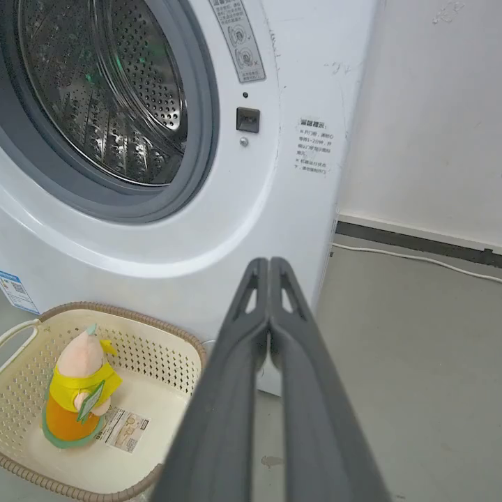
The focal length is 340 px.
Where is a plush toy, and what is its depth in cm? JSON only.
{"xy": [86, 381], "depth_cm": 47.3}
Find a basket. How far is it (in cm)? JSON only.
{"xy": [105, 471], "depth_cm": 50.3}
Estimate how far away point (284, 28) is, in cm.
25.3
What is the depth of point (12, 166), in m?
0.473
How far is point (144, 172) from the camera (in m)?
0.510
